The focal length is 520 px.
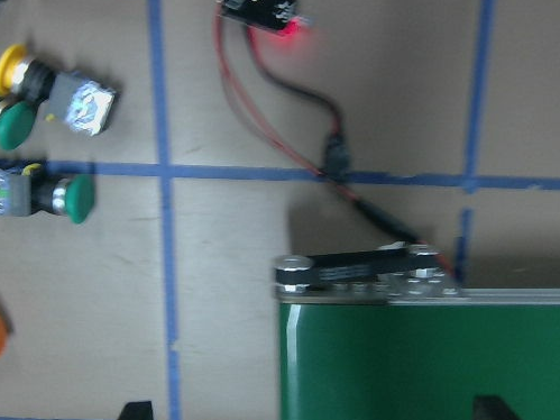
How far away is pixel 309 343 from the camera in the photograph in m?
0.368

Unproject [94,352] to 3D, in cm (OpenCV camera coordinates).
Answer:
(-16.2, 12.4, 44.8)

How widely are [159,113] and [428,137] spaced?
0.207 meters

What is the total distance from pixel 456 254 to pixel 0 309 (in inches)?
15.19

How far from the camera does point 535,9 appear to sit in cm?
38.4

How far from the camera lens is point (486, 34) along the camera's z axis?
1.269 ft

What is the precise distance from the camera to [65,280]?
43.0 centimetres

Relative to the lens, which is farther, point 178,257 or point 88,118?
point 178,257

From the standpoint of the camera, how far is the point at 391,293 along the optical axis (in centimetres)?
36.9

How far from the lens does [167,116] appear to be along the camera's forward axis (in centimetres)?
39.8

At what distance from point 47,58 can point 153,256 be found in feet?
0.560

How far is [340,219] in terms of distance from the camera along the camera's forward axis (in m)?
0.421

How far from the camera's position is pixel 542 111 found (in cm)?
40.3

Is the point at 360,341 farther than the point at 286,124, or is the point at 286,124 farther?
the point at 286,124

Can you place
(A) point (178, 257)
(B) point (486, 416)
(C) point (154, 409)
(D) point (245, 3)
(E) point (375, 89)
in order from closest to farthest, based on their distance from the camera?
(B) point (486, 416) → (D) point (245, 3) → (E) point (375, 89) → (A) point (178, 257) → (C) point (154, 409)

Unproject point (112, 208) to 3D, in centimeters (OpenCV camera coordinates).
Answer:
(-13.5, -0.1, 41.6)

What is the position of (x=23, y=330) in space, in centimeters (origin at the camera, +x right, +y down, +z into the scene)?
(-22.2, 10.4, 44.1)

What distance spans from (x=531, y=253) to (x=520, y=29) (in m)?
0.176

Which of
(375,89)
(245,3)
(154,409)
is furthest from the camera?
(154,409)

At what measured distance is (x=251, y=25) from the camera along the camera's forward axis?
0.372 metres

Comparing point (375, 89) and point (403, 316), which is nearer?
point (403, 316)

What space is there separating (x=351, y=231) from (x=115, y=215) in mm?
192

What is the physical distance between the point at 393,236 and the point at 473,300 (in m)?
0.083
